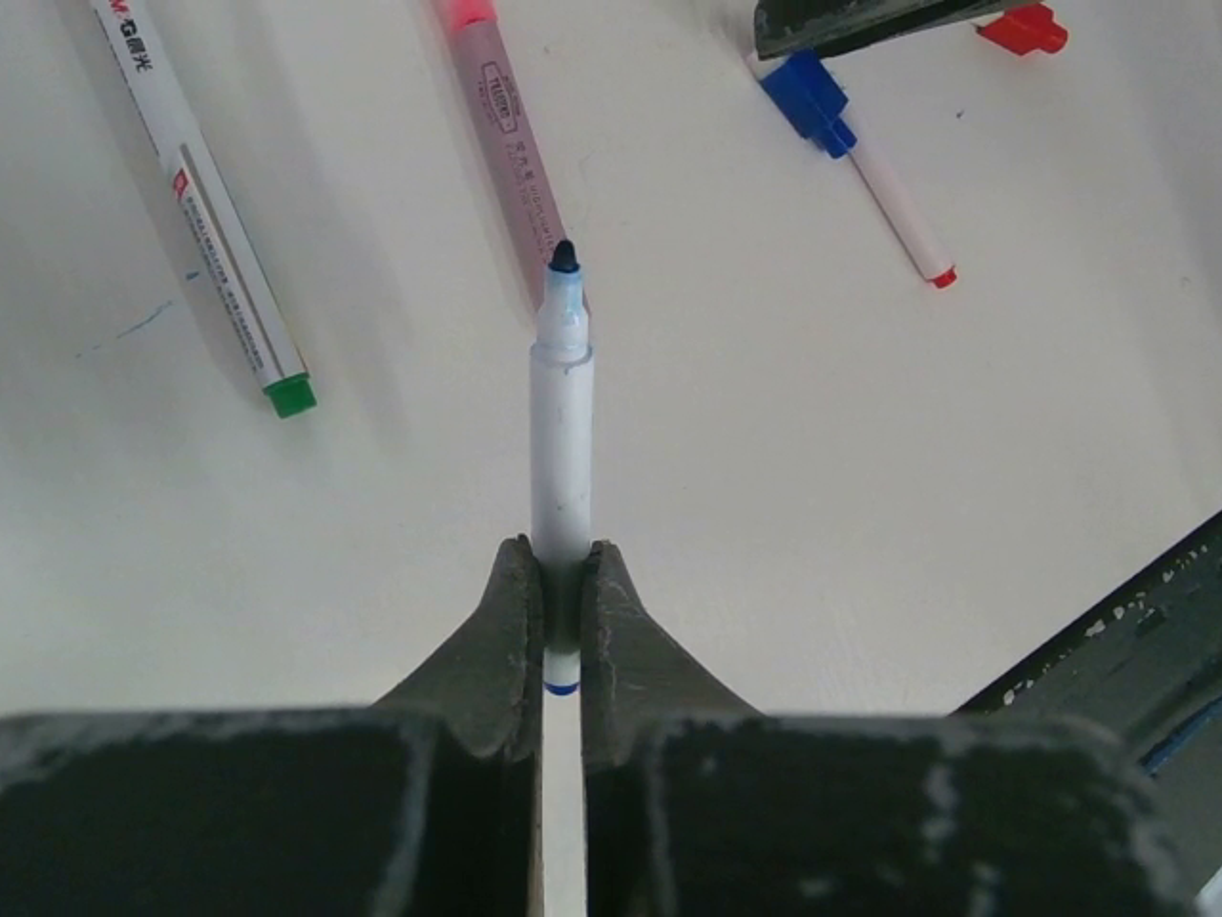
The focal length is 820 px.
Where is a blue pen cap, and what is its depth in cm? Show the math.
Location: (806, 94)
Edge pixels: (792, 124), (841, 88)
Apparent span = sqrt((841 - 792)^2 + (124 - 88)^2) = 61 px
Physical span: about 1.7 cm
Depth = focal length * physical span / apparent span = 820 * 1.7 / 61 = 22.9 cm
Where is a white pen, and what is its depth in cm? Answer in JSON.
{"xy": [277, 363], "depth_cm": 17.5}
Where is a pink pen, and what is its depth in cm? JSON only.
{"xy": [497, 106], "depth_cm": 20.0}
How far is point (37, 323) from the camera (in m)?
0.164
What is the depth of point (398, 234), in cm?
19.6
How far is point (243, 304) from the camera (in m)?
0.174
